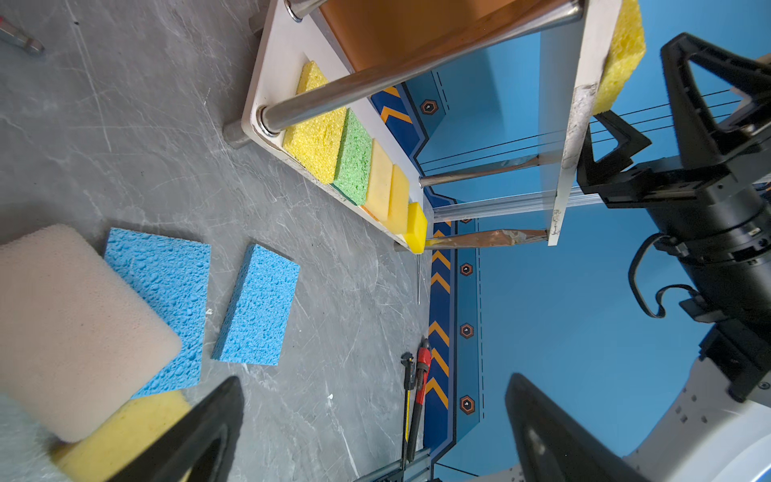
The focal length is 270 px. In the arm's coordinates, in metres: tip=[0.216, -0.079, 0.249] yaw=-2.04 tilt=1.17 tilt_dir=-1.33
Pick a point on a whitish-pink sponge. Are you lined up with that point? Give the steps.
Whitish-pink sponge: pixel (71, 330)
Spot straight below the gripper: (130, 342)
Gap right in the image ≈ -0.027 m
Gap up in the image ≈ 0.010 m
Image right, in the arm's axes = (cos(yaw), sin(yaw)) = (cos(-2.04), sin(-2.04)) = (-0.452, -0.892)
Image up, in the arm's axes = (-sin(yaw), cos(yaw)) = (0.892, -0.452)
Move = gap right × image right + gap up × image up = -0.027 × (-0.452, -0.892) + 0.010 × (0.892, -0.452) = (0.021, 0.020) m
Goal = tip + move = (0.216, -0.079) + (0.021, 0.020) = (0.237, -0.059) m
Distance to move = √(0.021² + 0.020²) = 0.029 m
Lined up (within 0.02 m)? 0.029 ≥ 0.02, so no
